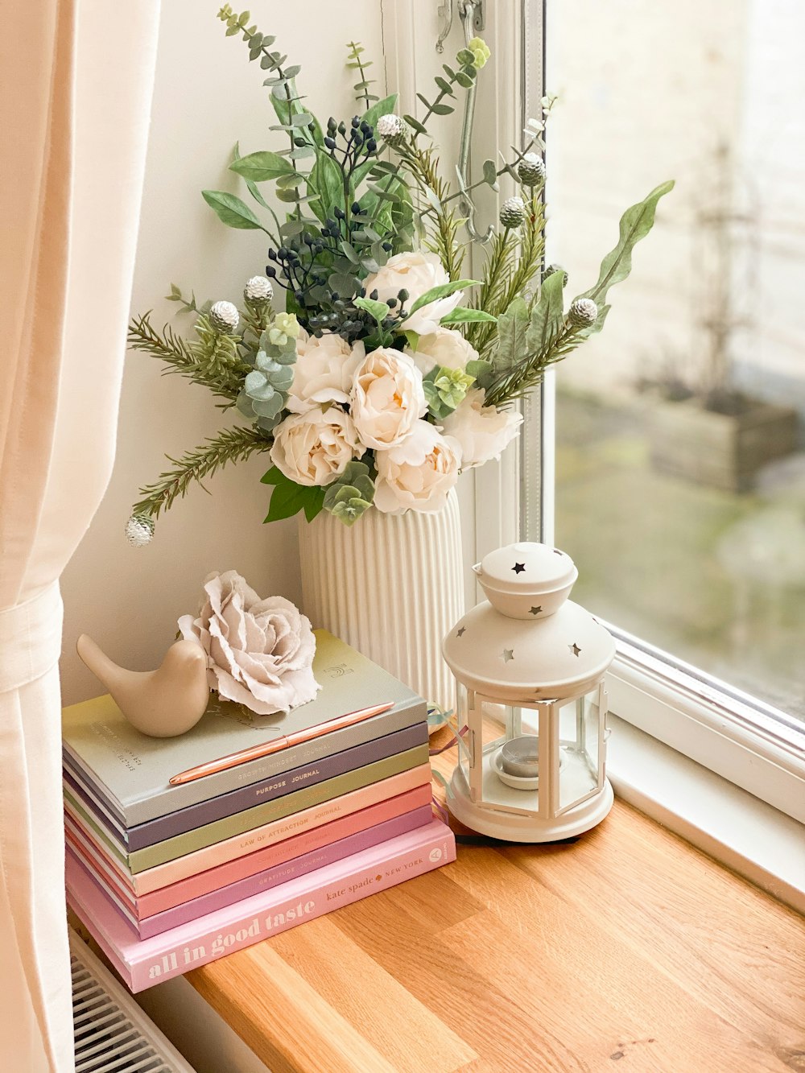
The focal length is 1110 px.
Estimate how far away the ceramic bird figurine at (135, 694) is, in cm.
97.4
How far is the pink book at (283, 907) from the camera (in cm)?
98.2
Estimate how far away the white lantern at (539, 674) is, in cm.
102.8
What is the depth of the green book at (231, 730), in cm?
99.2
